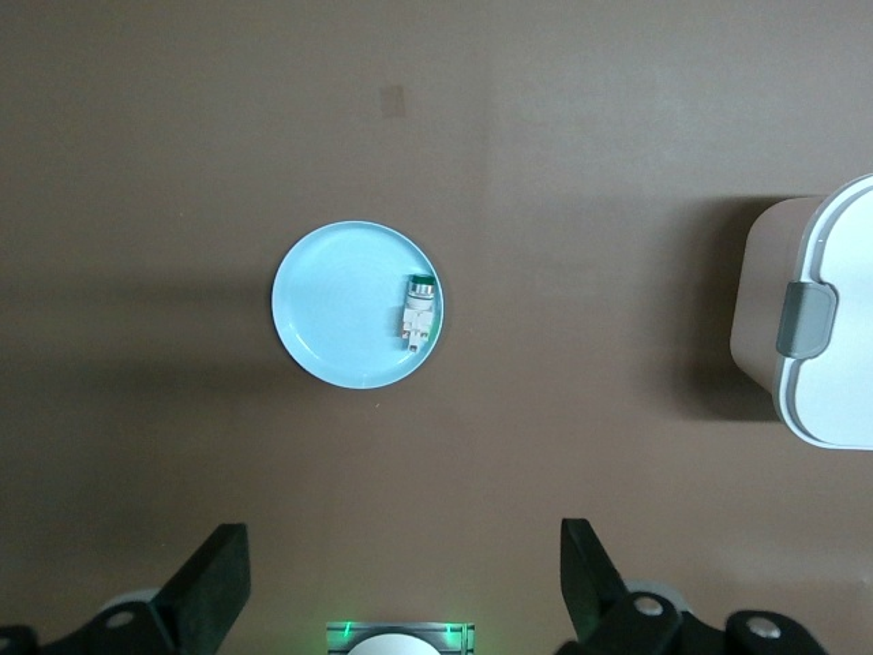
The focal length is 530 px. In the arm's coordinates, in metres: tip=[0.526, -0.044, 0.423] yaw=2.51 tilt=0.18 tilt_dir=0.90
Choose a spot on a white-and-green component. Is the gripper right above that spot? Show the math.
White-and-green component: pixel (418, 311)
Spot straight below the gripper: (433, 287)
Offset right in the image ~ -0.017 m
Offset up in the image ~ -0.022 m
Image right, in the arm's axes = (cos(yaw), sin(yaw)) = (cos(2.51), sin(2.51)) = (-0.807, 0.590)
Image up, in the arm's axes = (-sin(yaw), cos(yaw)) = (-0.590, -0.807)
Move = offset right * image right + offset up * image up = -0.017 * (-0.807, 0.590) + (-0.022) * (-0.590, -0.807) = (0.027, 0.008) m
New position = tip + move = (0.526, -0.044) + (0.027, 0.008) = (0.553, -0.036) m
Distance to move = sqrt(0.027**2 + 0.008**2) = 0.028 m
Lined up (within 0.02 m)? 0.028 >= 0.02, so no
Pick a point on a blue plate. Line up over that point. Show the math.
Blue plate: pixel (328, 307)
Spot straight below the gripper: (433, 287)
Offset right in the image ~ -0.118 m
Offset up in the image ~ -0.023 m
Image right, in the arm's axes = (cos(yaw), sin(yaw)) = (cos(2.51), sin(2.51)) = (-0.807, 0.590)
Image up, in the arm's axes = (-sin(yaw), cos(yaw)) = (-0.590, -0.807)
Move = offset right * image right + offset up * image up = -0.118 * (-0.807, 0.590) + (-0.023) * (-0.590, -0.807) = (0.109, -0.051) m
New position = tip + move = (0.526, -0.044) + (0.109, -0.051) = (0.635, -0.095) m
Distance to move = sqrt(0.109**2 + (-0.051)**2) = 0.120 m
Lined up before the move (within 0.02 m)? 0.120 >= 0.02, so no
